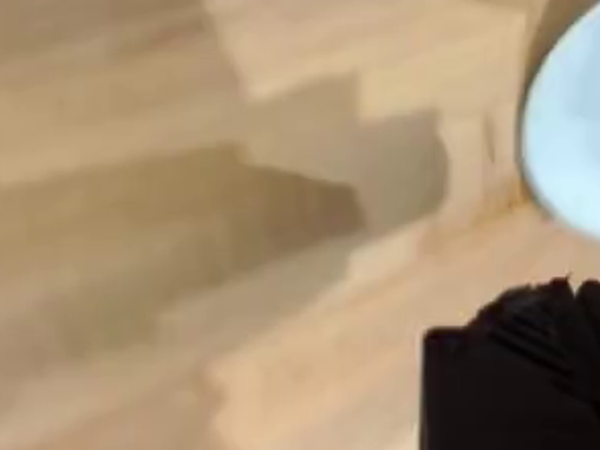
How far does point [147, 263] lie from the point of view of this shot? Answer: 0.19 meters
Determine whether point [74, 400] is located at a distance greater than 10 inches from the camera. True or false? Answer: False
